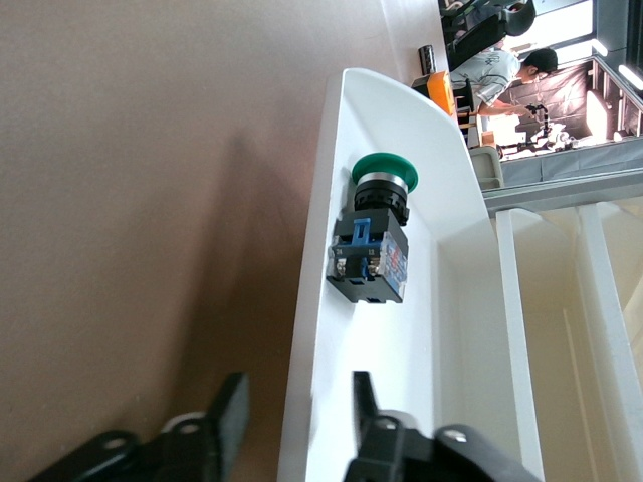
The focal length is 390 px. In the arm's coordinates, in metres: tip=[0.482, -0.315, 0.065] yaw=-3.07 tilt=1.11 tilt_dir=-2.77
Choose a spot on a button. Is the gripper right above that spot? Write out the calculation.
Button: at (375, 241)
Going straight down, the gripper lands at: (177, 381)
Error right in the picture: about 0.027 m
Error up in the picture: about 0.066 m
Picture right, in the arm's axes = (cos(yaw), sin(yaw)) = (cos(-3.07), sin(-3.07)) = (-0.997, -0.072)
Picture up, in the arm's axes = (-sin(yaw), cos(yaw)) = (0.072, -0.997)
Move = error right * picture right + error up * picture up = 0.027 * (-0.997, -0.072) + 0.066 * (0.072, -0.997) = (-0.022, -0.068) m
New position = tip + move = (0.482, -0.315) + (-0.022, -0.068) = (0.460, -0.383) m
Distance to move = sqrt((-0.022)^2 + (-0.068)^2) = 0.071 m
Lined up (within 0.02 m)? 0.071 >= 0.02, so no
